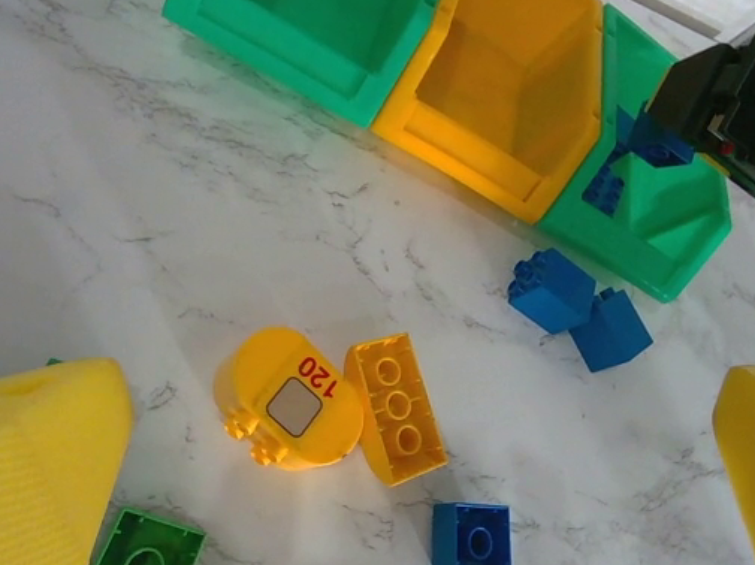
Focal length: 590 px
(1) To find the blue lego at (470, 534) in the image after spotting the small blue square brick at (616, 334), should I look right or left?
[a] right
[b] left
Solution: [b]
(2) Would pulling the small blue square brick at (616, 334) toward the blue lego at (470, 534) mean dragging it to the left in the image?
[a] no
[b] yes
Solution: [b]
